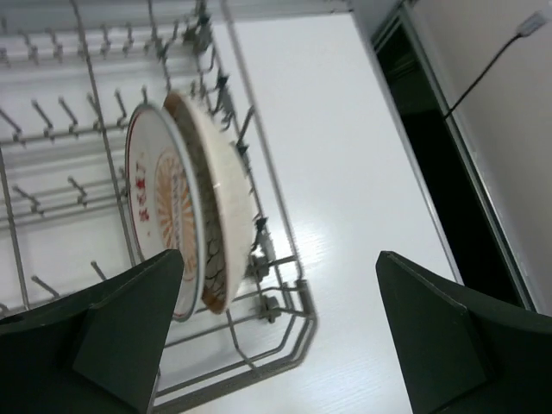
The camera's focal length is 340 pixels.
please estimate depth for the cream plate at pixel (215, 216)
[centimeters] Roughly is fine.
~24 centimeters
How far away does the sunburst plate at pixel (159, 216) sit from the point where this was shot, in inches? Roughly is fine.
~14 inches
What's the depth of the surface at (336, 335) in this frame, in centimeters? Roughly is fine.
~46 centimeters
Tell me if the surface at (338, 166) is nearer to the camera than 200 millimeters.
no
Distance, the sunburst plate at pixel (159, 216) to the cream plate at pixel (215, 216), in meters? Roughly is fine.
~0.14 meters
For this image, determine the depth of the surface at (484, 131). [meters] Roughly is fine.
~0.64 meters
